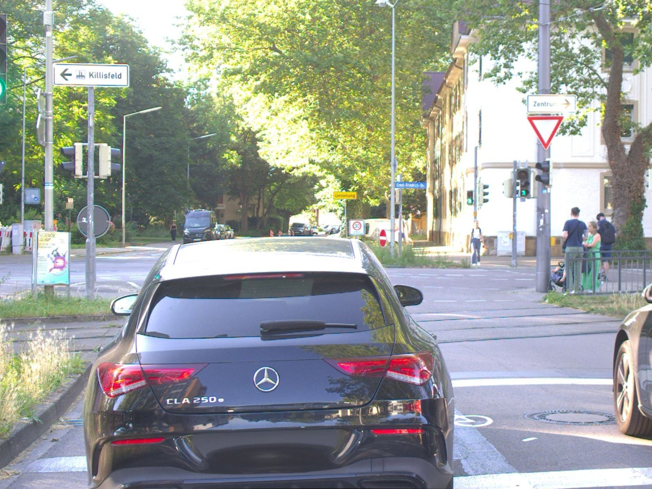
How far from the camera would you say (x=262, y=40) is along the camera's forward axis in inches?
2568

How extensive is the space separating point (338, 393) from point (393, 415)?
0.26 m

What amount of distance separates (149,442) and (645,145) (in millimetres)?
42387

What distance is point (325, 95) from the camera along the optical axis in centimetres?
6933

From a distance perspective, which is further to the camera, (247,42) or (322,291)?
(247,42)

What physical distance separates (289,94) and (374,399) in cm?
5682

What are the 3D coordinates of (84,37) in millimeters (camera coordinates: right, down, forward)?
(-11286, -9624, 65352)

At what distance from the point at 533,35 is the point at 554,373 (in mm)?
34935

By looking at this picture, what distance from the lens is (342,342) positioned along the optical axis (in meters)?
6.05

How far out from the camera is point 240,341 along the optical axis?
239 inches

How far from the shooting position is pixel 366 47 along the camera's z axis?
203 feet

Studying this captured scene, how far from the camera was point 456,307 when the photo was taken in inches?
996

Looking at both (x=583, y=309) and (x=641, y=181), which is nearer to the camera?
(x=583, y=309)

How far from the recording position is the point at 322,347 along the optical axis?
604 cm

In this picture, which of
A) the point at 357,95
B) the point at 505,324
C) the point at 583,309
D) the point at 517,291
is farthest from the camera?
the point at 357,95

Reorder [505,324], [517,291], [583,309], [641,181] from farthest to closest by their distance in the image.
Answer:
1. [641,181]
2. [517,291]
3. [583,309]
4. [505,324]

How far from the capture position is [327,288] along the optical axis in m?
6.32

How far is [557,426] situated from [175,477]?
4.72 metres

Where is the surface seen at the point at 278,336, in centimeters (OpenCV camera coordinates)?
(-20, 39, 596)

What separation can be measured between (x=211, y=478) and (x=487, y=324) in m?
16.0

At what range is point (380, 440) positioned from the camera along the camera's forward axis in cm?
598

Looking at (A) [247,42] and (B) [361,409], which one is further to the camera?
(A) [247,42]

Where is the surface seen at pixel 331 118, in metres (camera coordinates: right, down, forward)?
(0.25, -5.74, 63.91)
